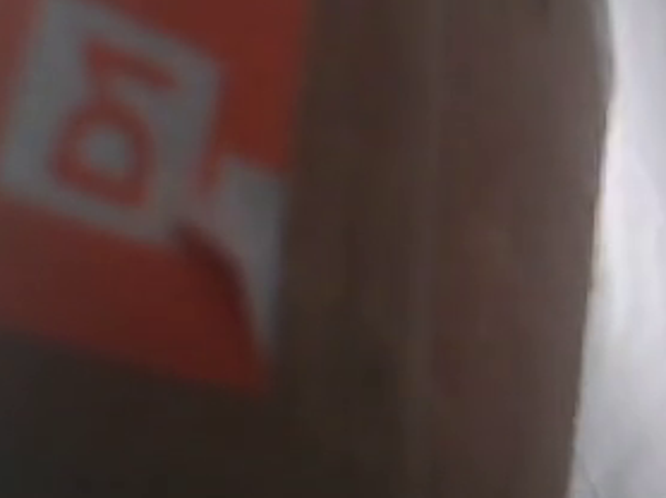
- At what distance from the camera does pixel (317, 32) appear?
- 0.062 meters
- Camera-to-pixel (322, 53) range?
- 0.063 meters
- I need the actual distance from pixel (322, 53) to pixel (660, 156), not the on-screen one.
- 0.688 meters
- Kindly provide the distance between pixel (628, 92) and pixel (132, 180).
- 0.685 meters
